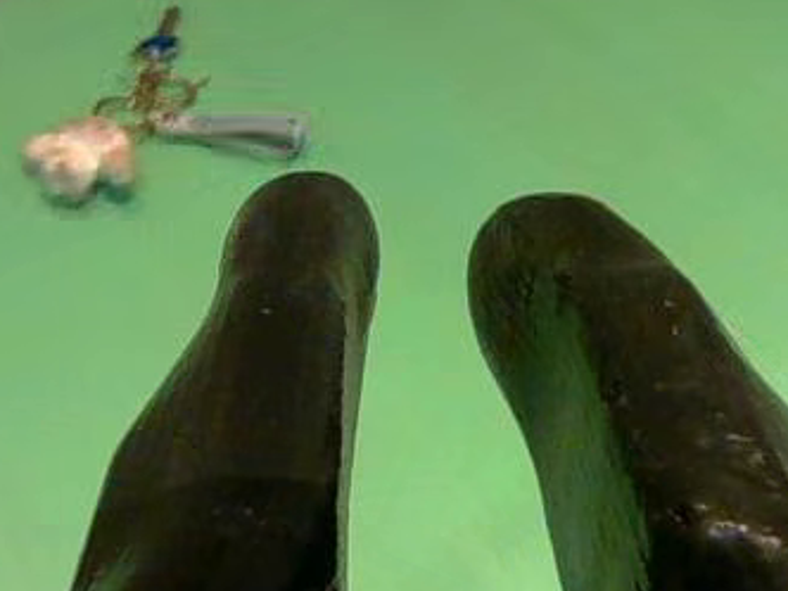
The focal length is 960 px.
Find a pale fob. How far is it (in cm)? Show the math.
Position in the image: (74, 157)
Endpoints: (36, 173), (132, 144)
Size in the image = √((132 - 36)² + (173 - 144)²) = 100 px
Physical size ≈ 3.9 cm
Depth = focal length × physical size / size in the image = 960 × 3.9 / 100 = 37.4 cm
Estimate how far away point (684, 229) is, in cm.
39.4
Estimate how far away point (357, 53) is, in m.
0.465
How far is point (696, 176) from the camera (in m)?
0.417
